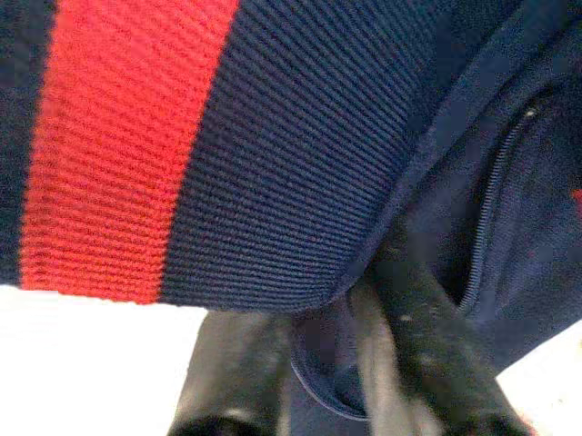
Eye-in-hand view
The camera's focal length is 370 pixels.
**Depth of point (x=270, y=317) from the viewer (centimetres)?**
Approximately 6.3 cm

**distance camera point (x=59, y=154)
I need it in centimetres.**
Approximately 6.4 cm

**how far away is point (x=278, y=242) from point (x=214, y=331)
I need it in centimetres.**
Approximately 1.9 cm

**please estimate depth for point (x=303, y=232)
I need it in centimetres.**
Approximately 6.2 cm

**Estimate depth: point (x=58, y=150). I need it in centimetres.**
Approximately 6.4 cm

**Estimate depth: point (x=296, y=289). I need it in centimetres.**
Approximately 6.5 cm

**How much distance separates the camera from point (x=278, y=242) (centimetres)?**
Approximately 6.1 cm

